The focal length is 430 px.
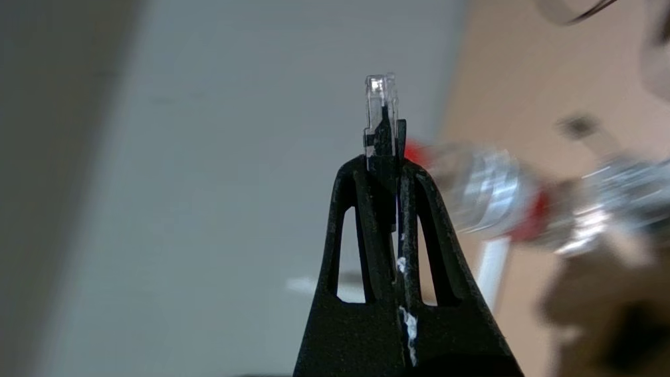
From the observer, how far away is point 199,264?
46.1 cm

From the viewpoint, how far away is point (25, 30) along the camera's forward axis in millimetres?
379

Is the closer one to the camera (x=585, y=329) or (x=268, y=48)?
(x=585, y=329)

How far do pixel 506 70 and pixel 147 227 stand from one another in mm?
448

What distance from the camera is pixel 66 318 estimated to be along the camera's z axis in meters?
0.406

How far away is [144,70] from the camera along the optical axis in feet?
1.399

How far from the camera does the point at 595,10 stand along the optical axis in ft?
1.439

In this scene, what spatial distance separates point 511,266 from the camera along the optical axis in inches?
17.83

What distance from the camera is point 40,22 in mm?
384

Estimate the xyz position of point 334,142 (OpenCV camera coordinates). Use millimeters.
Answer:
(-1, -56, 530)

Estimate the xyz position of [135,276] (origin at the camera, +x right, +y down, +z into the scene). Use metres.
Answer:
(-0.200, 0.088, 0.433)

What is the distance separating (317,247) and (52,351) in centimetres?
28.3

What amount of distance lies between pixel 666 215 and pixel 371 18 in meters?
0.390

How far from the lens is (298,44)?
501 millimetres

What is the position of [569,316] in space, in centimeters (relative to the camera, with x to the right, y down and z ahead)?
(21.6, 11.7, 38.8)

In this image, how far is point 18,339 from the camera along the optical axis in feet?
1.276

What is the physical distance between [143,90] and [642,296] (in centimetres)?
48.4

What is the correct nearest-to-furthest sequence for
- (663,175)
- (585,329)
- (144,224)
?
(663,175) < (585,329) < (144,224)

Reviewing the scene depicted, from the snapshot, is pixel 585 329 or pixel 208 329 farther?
pixel 208 329

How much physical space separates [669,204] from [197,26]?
0.445 metres

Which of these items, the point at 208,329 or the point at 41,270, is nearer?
the point at 41,270

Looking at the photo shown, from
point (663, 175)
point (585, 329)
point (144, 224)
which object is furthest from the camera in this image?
point (144, 224)
